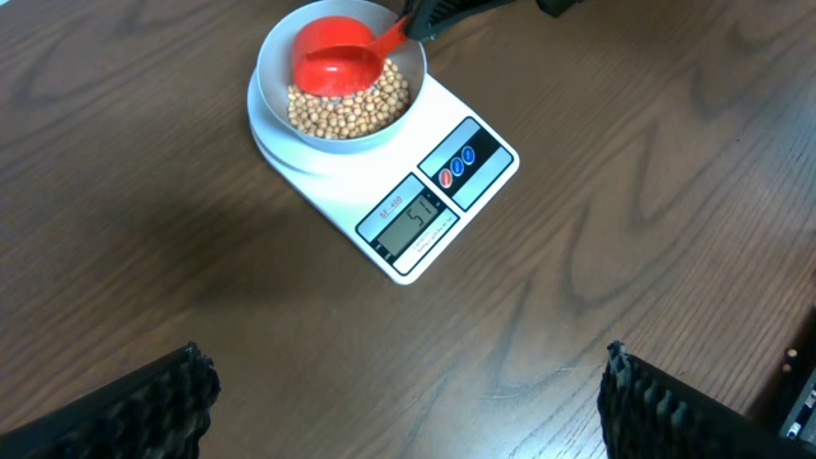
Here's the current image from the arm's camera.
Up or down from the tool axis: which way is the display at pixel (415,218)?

down

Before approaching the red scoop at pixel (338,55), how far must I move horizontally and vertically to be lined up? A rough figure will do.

5 cm to the left, then 5 cm up

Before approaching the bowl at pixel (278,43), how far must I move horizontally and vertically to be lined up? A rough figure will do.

10 cm to the left, then 6 cm up

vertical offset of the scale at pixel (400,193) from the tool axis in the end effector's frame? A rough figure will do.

5 cm down

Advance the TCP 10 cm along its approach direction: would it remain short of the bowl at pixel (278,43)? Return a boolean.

true

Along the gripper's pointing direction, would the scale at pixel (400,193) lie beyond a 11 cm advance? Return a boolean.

true

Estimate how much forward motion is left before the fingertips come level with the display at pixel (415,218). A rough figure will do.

about 23 cm

